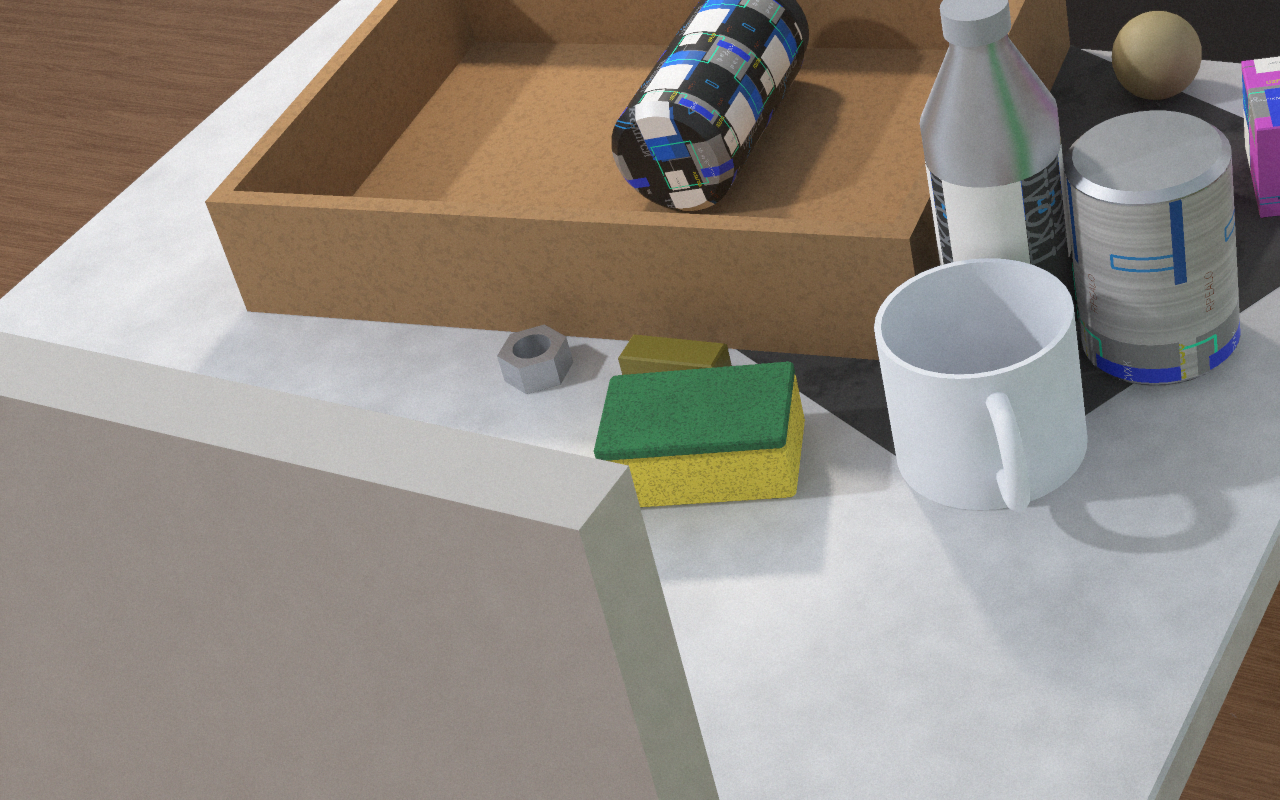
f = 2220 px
Question: Checking: how far is the can at column 1154, row 246 from my camera right now in cm? No need to be exact. Say it as you would aloud.
Answer: ninety-nine centimetres

Question: depth of the spot at pixel column 1195, row 486
Report lengths in cm. No need to be exact. Say it as you would aloud.
Answer: ninety-eight centimetres

Question: Distance of the spot at pixel column 1195, row 486 relative to the nut at column 535, row 359 in cm? No need to be exact. Say it as you would aloud.
Answer: thirty-four centimetres

Question: Distance of the can at column 1154, row 246 relative to the bottle at column 995, row 150 in cm? No need to be exact. Say it as you would aloud.
Answer: eight centimetres

Question: What's the camera's distance to the spot at pixel column 795, row 444 in cm? No need to be exact. Say it as you would aloud.
Answer: one hundred four centimetres

Question: What's the depth of the bottle at column 995, row 150 in this frame in cm? No need to be exact. Say it as you would aloud.
Answer: ninety-eight centimetres

